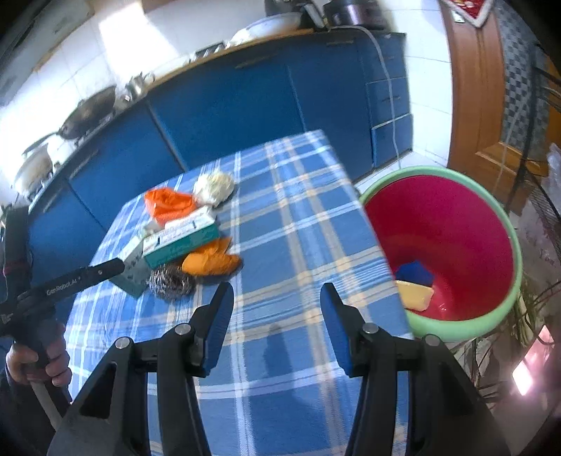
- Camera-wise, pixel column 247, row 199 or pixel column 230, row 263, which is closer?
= pixel column 230, row 263
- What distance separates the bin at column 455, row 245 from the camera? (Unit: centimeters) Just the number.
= 28
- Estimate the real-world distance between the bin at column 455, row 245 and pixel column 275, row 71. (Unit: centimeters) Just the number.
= 72
